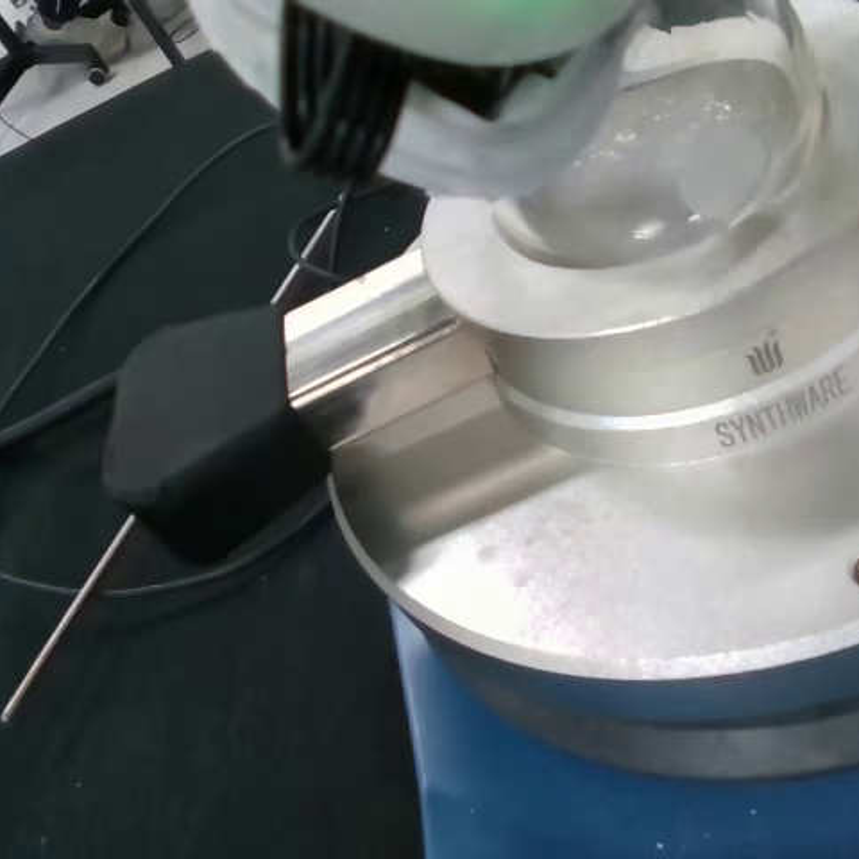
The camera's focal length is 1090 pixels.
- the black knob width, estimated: 1.2 in
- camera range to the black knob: 6.5 in
